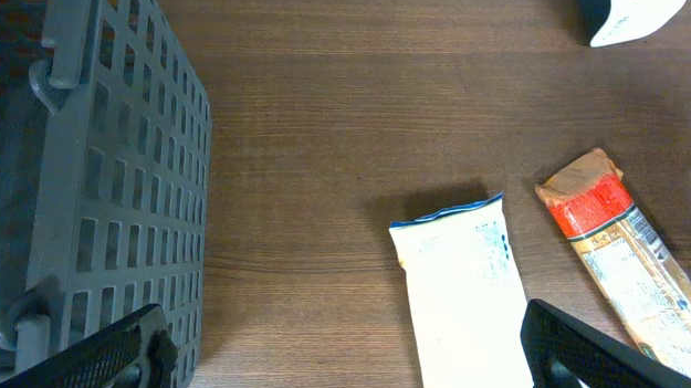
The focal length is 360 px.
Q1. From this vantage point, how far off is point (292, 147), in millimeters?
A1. 437 mm

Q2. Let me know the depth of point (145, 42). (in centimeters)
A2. 25.1 cm

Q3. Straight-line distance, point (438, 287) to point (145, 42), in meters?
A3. 0.339 m

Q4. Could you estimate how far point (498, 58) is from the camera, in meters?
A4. 0.453 m

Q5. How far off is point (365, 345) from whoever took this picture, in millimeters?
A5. 396 mm

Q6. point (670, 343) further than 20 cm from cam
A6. yes

